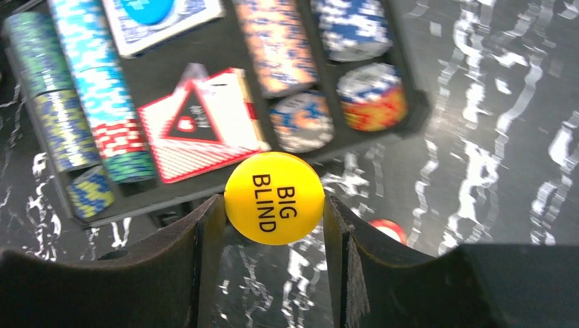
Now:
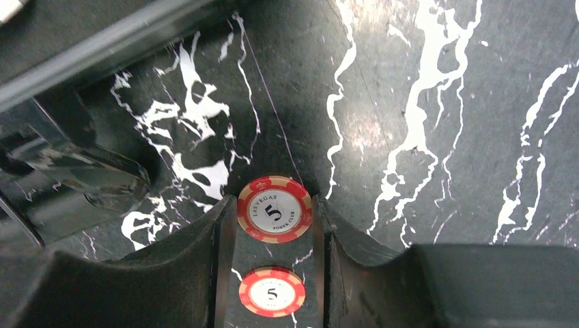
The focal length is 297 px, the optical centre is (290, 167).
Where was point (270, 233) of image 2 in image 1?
hidden
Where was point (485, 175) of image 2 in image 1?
[512, 241]
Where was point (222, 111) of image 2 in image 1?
[363, 183]
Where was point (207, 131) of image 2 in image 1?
[353, 192]
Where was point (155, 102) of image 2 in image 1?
[330, 174]
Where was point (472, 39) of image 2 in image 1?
[498, 164]
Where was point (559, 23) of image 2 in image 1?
[545, 162]
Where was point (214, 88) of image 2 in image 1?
[362, 171]
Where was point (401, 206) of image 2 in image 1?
hidden
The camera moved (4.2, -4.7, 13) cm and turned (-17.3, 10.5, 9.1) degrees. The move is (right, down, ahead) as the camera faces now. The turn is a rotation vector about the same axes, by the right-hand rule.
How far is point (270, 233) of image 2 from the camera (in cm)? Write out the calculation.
Match in image 1: hidden, so can't triangulate
Depth by eye ≈ 15.5 cm
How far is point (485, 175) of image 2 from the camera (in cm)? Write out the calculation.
Match in image 1: (512, 241)
Lens distortion: small
Corrected for the turn = (512, 241) rotated by (17.3, -10.5, -9.1) degrees = (436, 119)
Parallax in y = 119 - 175 = -56 px
Pixels from centre = 119 - 167 = -48 px
Depth = (focal length * move down - pixels from centre * move ahead) / parallax = (297 * (-4.7) - (-48) * 13) / (-56) = (-1395.9 - (-624)) / (-56) = -771.9 / (-56) = 13.8 cm
